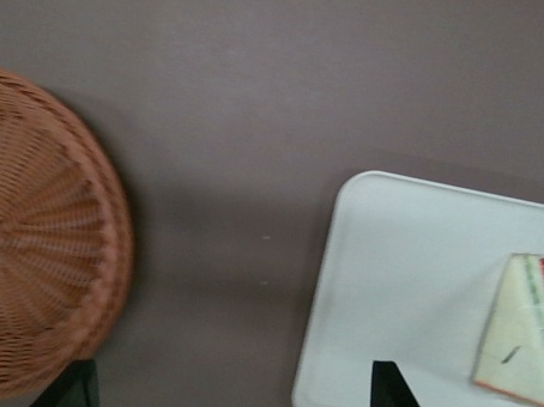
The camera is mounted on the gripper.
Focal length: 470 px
Question: How far left or right of the fingertips is the reddish-brown wicker basket at <10, 238>?
A: right by 22.9 cm
B: left by 22.9 cm
Answer: B

Question: How far is the reddish-brown wicker basket at <10, 238> in front of your fingers, counting only the direction they point?
A: 18.5 cm
B: 26.7 cm
Answer: B

